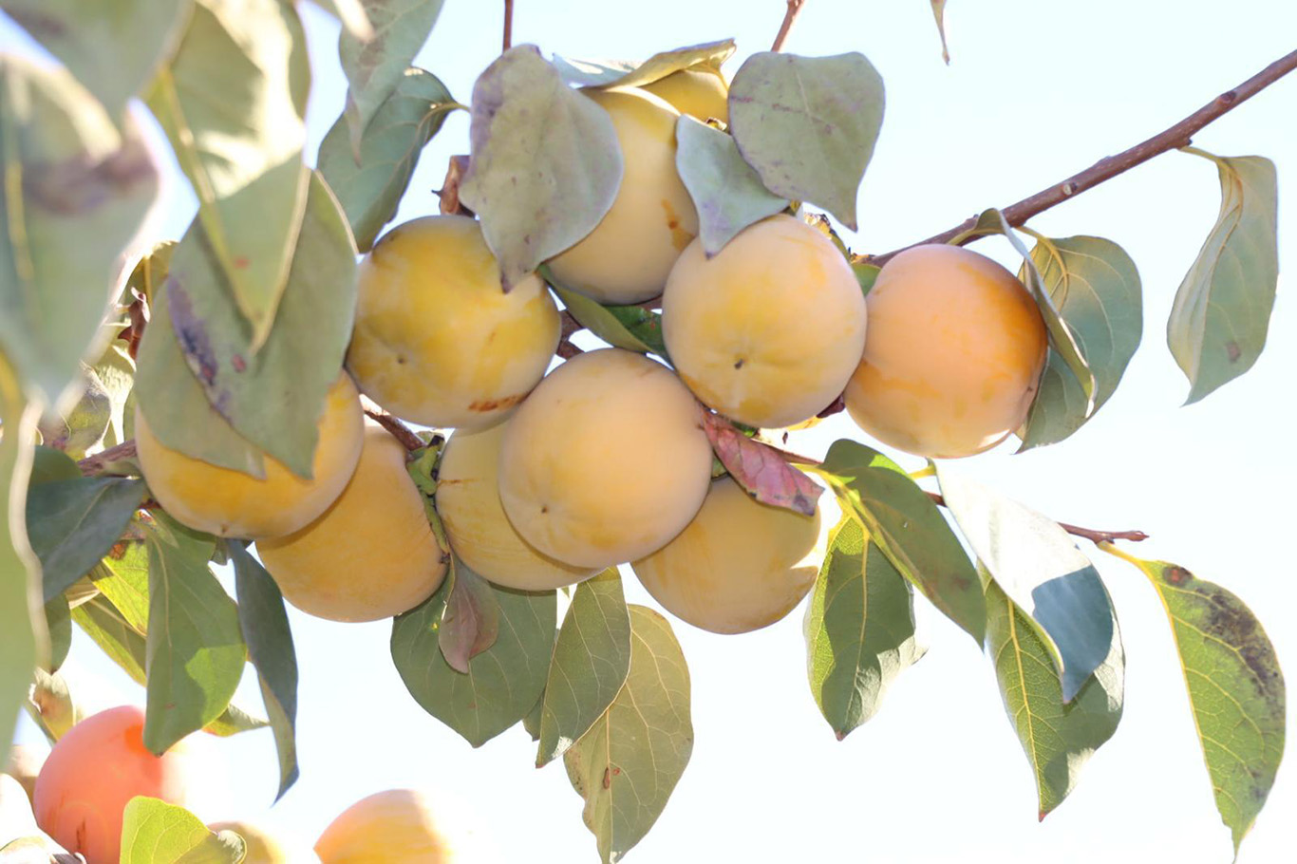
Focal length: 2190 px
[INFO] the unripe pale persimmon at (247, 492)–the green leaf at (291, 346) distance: 9.0 centimeters
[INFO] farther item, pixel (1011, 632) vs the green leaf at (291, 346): pixel (1011, 632)
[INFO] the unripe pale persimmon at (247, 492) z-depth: 66.6 centimeters
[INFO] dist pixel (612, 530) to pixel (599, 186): 11.1 centimeters
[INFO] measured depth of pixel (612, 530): 70.0 centimeters
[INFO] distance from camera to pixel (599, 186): 66.7 centimeters
